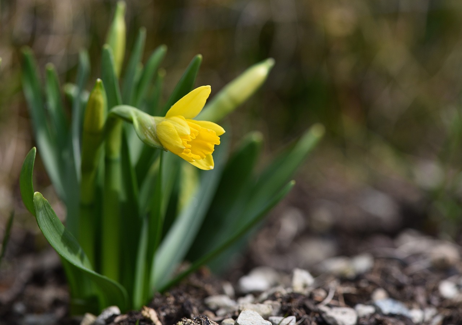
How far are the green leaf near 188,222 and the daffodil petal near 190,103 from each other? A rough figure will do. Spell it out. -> ten centimetres
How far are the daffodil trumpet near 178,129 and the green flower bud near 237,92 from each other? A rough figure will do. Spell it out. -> six centimetres
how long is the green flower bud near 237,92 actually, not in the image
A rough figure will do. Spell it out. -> five centimetres
